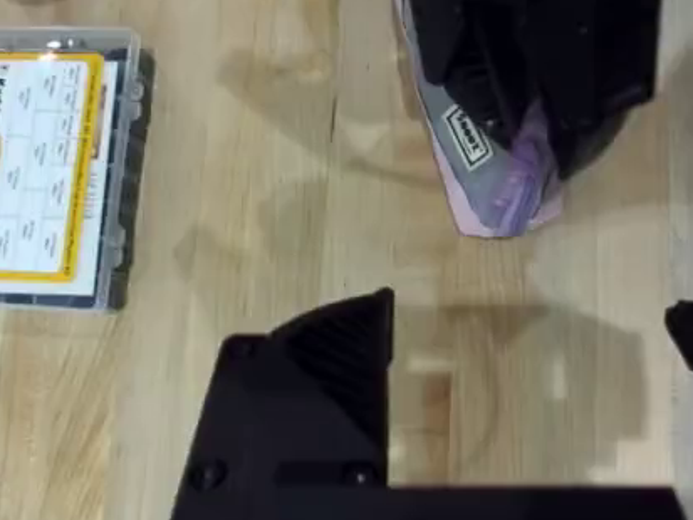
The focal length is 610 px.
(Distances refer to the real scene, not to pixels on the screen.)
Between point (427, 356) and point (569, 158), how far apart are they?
0.526 feet

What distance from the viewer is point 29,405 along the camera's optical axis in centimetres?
43.9

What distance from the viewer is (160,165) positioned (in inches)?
17.86

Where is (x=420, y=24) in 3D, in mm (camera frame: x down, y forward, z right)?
(-105, 274, 33)

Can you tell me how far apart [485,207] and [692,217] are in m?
0.141

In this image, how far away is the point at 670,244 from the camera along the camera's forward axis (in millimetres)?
379

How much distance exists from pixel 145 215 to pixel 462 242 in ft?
0.739

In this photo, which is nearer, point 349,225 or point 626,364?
point 626,364

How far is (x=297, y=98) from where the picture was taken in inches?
17.45

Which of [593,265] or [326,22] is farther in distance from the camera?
[326,22]

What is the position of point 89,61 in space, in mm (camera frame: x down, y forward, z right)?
(-135, 436, -174)

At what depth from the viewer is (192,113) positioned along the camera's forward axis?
0.456 meters

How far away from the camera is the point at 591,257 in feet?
1.269

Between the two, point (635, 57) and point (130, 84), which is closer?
point (635, 57)

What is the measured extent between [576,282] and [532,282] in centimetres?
2.8

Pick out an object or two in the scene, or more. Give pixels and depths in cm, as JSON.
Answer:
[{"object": "yellow label", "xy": [31, 168], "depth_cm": 42.8}]

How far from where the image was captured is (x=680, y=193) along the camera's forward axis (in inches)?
15.10

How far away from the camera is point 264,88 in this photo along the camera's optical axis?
44.9 cm
